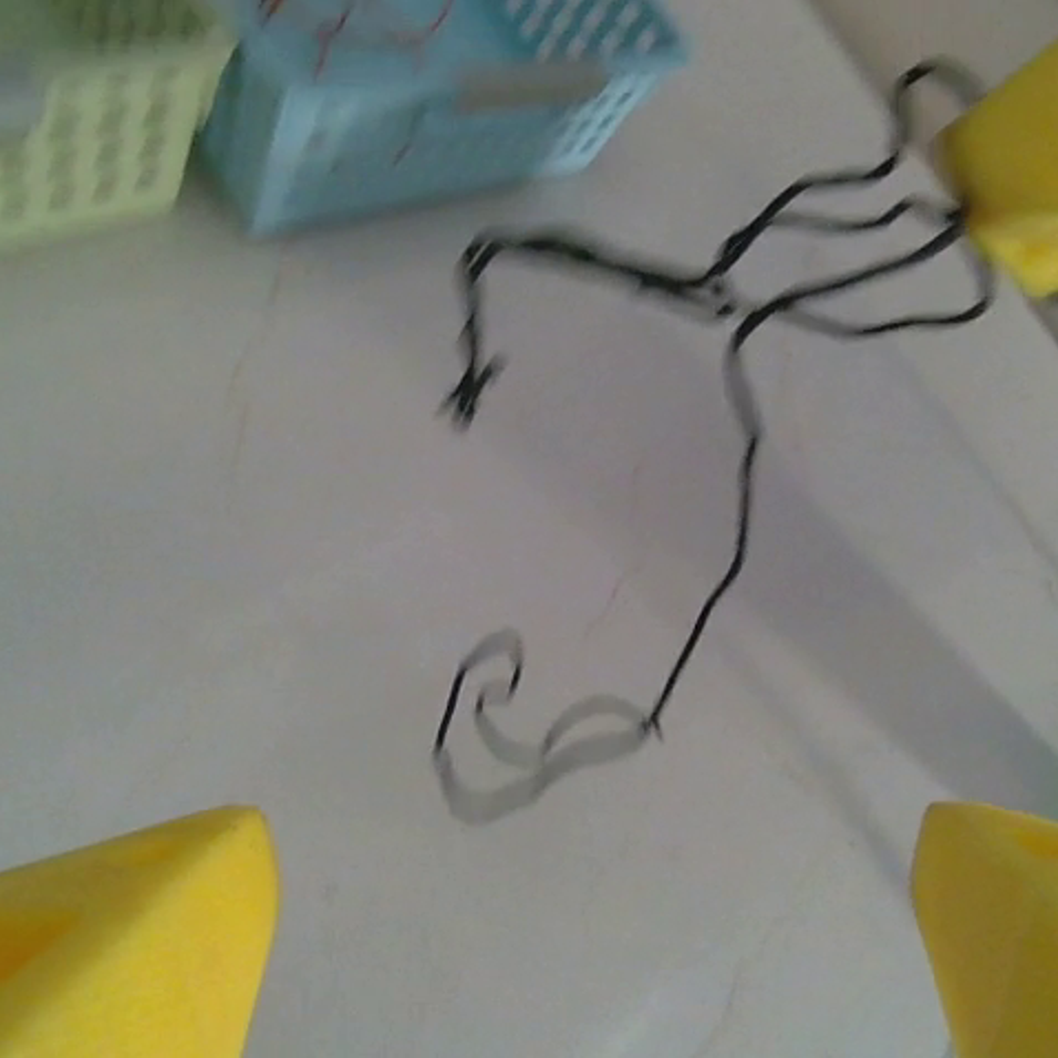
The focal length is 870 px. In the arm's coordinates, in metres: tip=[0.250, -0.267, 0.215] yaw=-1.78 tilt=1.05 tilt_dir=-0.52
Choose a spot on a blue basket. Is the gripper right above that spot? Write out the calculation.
Blue basket: at (390, 116)
Spot straight below the gripper: (268, 959)
Error right in the picture ≈ -0.018 m, ignoring height (the point only appears right of the landing spot because of the viewpoint)
Error up in the picture ≈ 0.261 m
Picture right, in the arm's axes = (cos(yaw), sin(yaw)) = (cos(-1.78), sin(-1.78)) = (-0.208, -0.978)
Picture up, in the arm's axes = (-sin(yaw), cos(yaw)) = (0.978, -0.208)
Move = error right × picture right + error up × picture up = -0.018 × (-0.208, -0.978) + 0.261 × (0.978, -0.208) = (0.259, -0.037) m
Goal = tip + move = (0.250, -0.267) + (0.259, -0.037) = (0.509, -0.304) m
Length of the move = √(0.259² + (-0.037)²) = 0.262 m
Lined up (within 0.02 m)? 0.262 ≥ 0.02, so no
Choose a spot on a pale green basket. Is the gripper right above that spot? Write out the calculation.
Pale green basket: at (60, 107)
Spot straight below the gripper: (268, 959)
Error right in the picture ≈ -0.107 m
Error up in the picture ≈ 0.205 m
Picture right, in the arm's axes = (cos(yaw), sin(yaw)) = (cos(-1.78), sin(-1.78)) = (-0.208, -0.978)
Picture up, in the arm's axes = (-sin(yaw), cos(yaw)) = (0.978, -0.208)
Move = error right × picture right + error up × picture up = -0.107 × (-0.208, -0.978) + 0.205 × (0.978, -0.208) = (0.223, 0.062) m
Goal = tip + move = (0.250, -0.267) + (0.223, 0.062) = (0.473, -0.205) m
Length of the move = √(0.223² + 0.062²) = 0.231 m
Lined up (within 0.02 m)? 0.231 ≥ 0.02, so no
